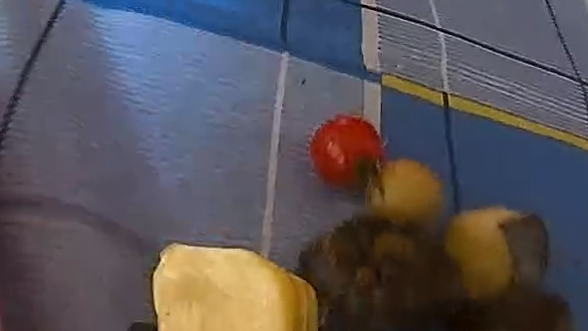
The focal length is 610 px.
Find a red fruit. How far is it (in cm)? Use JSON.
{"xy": [346, 149], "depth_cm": 21.0}
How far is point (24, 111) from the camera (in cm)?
19.4
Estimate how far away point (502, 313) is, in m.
0.17
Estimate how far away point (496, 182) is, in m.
0.24
